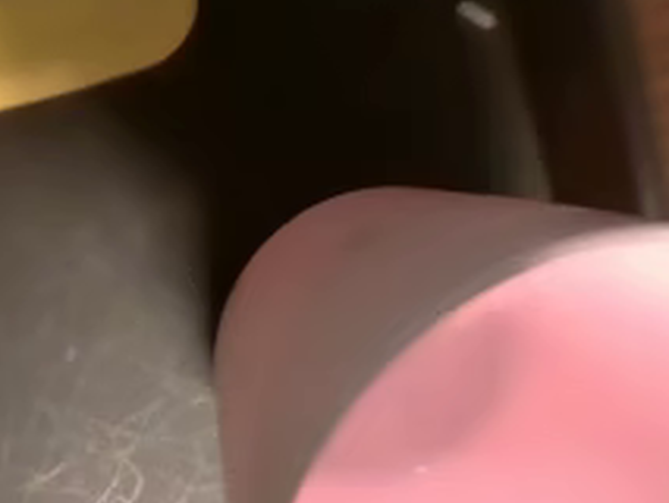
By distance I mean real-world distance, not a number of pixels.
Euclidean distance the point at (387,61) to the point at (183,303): 2 in.
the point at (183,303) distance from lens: 7 in.
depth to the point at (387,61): 7 in.
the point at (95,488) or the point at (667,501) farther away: The point at (95,488).
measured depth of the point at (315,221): 6 in.
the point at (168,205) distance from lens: 6 in.
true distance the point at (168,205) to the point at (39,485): 2 in.
